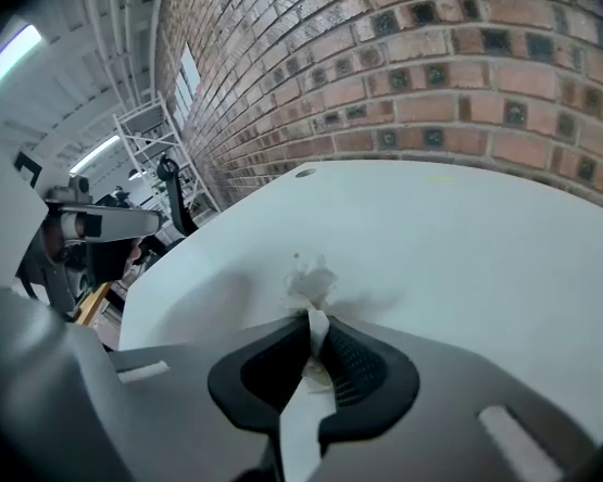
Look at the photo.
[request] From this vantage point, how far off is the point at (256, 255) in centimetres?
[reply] 20.4 cm
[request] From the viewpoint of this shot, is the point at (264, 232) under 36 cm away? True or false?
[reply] true
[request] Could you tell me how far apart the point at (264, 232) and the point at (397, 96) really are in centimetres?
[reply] 36.2 cm
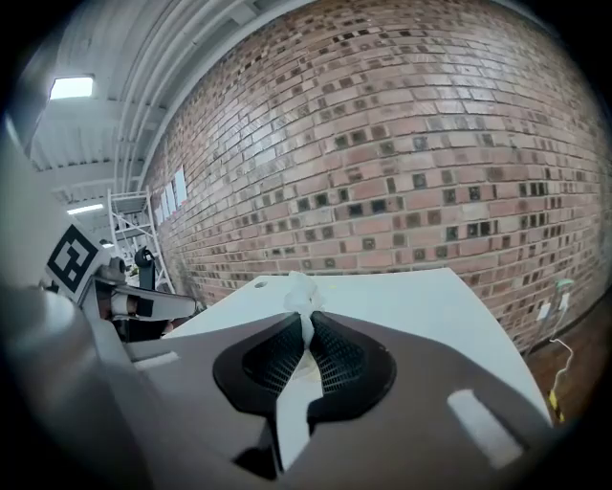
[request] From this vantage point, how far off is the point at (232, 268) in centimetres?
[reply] 81.9 cm
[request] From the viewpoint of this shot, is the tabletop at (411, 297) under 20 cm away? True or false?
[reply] false
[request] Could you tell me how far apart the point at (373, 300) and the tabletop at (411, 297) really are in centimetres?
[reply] 9.9 cm
